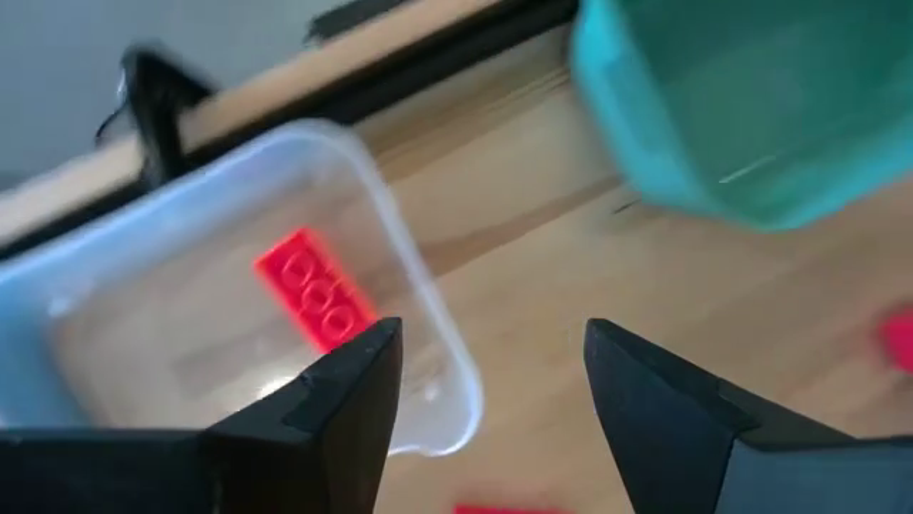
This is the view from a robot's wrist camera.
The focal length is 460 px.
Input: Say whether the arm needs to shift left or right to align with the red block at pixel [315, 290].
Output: left
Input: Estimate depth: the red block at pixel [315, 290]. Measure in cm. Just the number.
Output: 22.7
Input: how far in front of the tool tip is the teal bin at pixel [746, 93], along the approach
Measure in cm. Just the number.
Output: 17.7
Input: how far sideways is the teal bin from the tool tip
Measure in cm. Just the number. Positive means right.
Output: 15.0
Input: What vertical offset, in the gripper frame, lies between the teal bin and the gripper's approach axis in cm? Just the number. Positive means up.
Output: 5.6
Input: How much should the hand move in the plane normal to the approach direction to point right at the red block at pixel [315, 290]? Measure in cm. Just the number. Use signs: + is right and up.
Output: (-8.1, -3.5)
